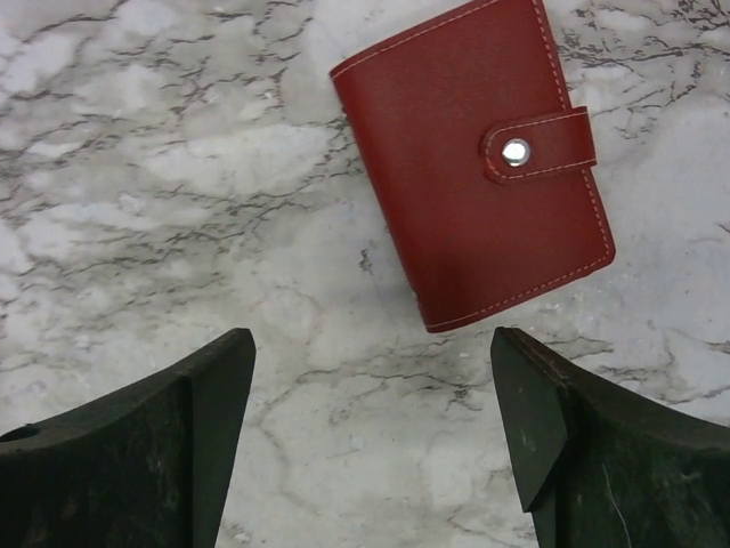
Query: What is the distance between the camera and the spot at pixel (x=57, y=426)? Don't use digits.
Result: eight centimetres
Query: Tell me the distance between the camera and the spot at pixel (x=76, y=178). Don't use digits.
Result: twenty-one centimetres
Query: whether the spot at pixel (x=128, y=160) is farther from the viewer than the spot at pixel (x=566, y=196)
Result: yes
Query: How far back from the lens is the spot at pixel (x=608, y=198)? Don't use digits.
Result: nineteen centimetres
Query: For this image, determine the depth of the spot at pixel (x=108, y=91). Don't use digits.
Result: twenty centimetres
Query: Where along the depth axis is the spot at pixel (x=340, y=202), counting from the camera? Don't use digits.
Result: twenty centimetres
